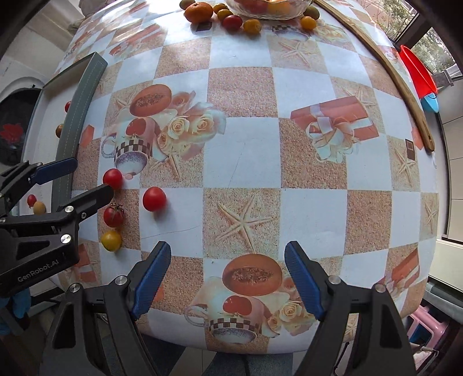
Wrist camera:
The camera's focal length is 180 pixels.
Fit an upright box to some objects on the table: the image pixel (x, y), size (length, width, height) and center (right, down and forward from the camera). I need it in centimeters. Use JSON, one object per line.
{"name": "yellow cherry tomato", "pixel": [111, 240], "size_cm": [2.0, 1.9, 1.9], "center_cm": [-12.0, 5.1, 14.8]}

